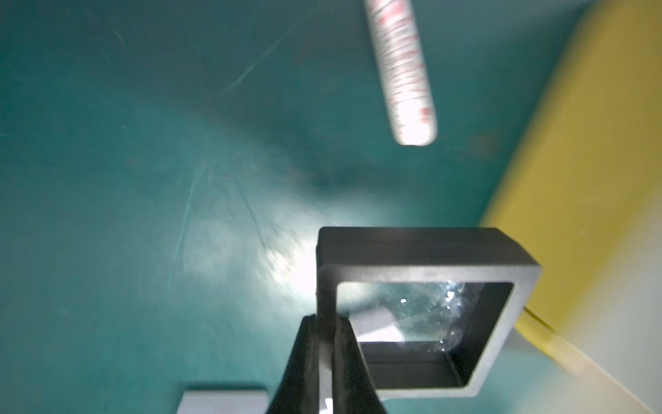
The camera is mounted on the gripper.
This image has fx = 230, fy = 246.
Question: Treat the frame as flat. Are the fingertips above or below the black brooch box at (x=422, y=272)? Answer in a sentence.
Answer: In the frame, the fingertips are below the black brooch box at (x=422, y=272).

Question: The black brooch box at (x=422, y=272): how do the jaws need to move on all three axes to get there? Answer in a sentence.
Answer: Travel 3.0 centimeters to the right, 3.6 centimeters up and 0.6 centimeters back.

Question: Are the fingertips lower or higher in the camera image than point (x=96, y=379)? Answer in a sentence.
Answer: The fingertips are higher in the camera image.

